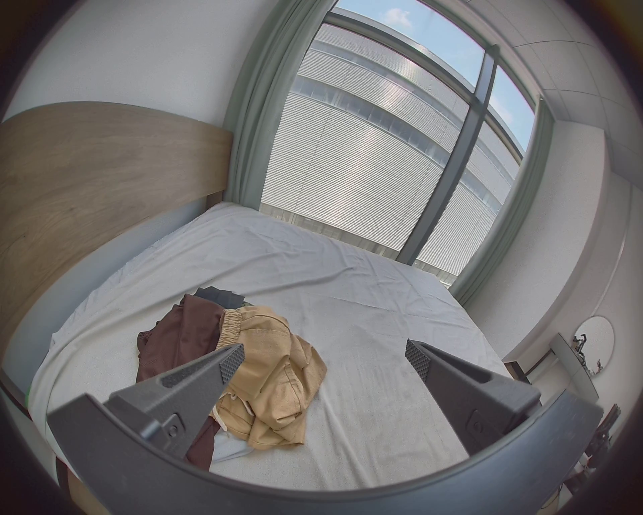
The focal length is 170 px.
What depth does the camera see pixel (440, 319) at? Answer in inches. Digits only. 33.6
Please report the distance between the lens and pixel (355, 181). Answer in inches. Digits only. 49.5
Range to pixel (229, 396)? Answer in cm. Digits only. 24.0
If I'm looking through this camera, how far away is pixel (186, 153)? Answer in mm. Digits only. 571
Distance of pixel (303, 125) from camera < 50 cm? No
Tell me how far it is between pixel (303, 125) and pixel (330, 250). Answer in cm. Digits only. 90.6
